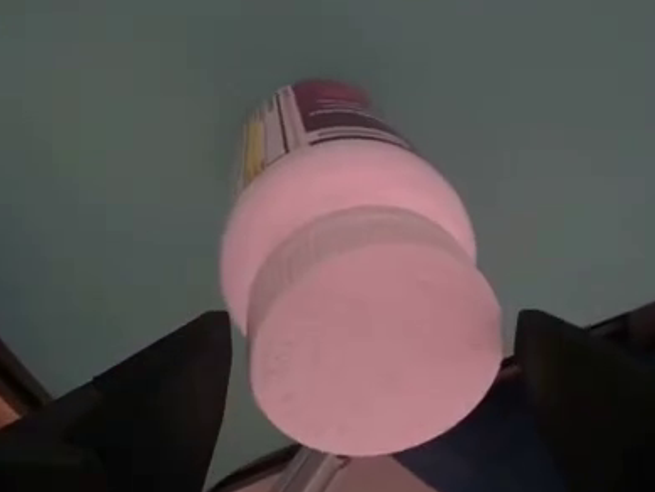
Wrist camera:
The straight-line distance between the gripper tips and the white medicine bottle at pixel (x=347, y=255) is 0.018 m.
